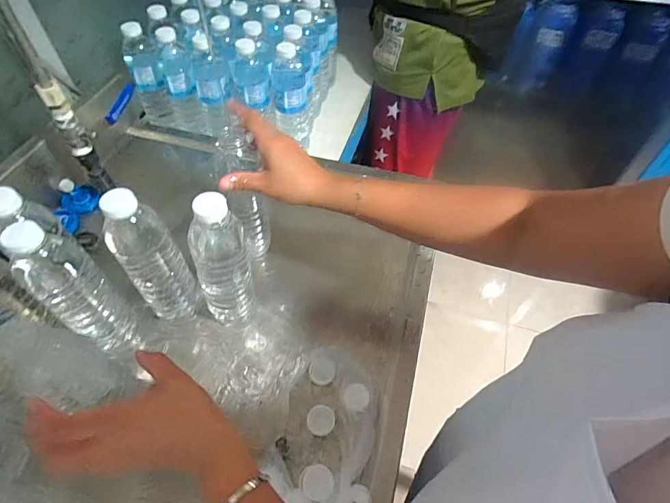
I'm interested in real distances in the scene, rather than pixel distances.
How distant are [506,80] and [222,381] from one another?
2.297 m

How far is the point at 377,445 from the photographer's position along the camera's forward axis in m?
0.440

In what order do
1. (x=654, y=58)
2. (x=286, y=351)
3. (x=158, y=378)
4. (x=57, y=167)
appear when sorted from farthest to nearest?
(x=654, y=58) > (x=57, y=167) > (x=286, y=351) > (x=158, y=378)

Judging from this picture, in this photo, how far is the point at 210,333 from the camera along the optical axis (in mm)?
523

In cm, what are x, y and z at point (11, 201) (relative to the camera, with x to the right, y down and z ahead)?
(-31.5, -4.9, 38.6)

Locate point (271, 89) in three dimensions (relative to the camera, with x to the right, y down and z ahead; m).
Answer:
(-0.114, -0.292, 0.709)

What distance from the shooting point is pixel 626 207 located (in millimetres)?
288

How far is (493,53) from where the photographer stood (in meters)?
0.854

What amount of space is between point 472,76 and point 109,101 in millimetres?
740

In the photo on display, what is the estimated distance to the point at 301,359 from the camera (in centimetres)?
48.3

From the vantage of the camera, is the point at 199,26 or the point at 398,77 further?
the point at 398,77

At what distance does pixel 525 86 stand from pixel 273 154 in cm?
227.8

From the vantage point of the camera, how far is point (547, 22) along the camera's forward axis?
187.5 cm

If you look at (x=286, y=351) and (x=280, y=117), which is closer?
(x=286, y=351)

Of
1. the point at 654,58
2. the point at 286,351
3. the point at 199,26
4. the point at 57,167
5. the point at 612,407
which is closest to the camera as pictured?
the point at 612,407

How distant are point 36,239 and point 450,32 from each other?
794 mm

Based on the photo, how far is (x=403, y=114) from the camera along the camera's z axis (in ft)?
3.046

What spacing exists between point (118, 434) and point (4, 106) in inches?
23.97

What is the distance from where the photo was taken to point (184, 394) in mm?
335

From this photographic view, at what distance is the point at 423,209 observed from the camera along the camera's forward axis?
16.80 inches

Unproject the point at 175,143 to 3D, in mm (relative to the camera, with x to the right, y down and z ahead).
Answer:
(-304, -207, 753)

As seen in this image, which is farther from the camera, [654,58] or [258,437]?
[654,58]

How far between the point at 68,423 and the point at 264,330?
10.04 inches
